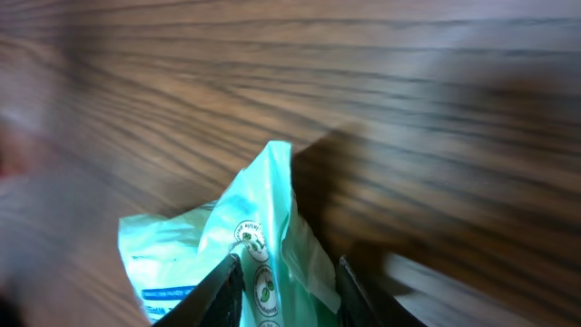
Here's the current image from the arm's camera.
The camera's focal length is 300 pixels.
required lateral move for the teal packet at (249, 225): left
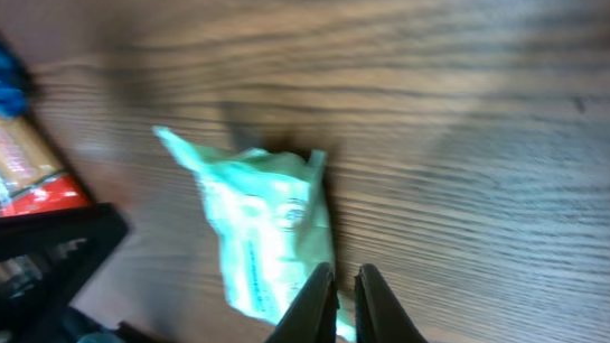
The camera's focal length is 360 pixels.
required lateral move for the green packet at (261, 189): left
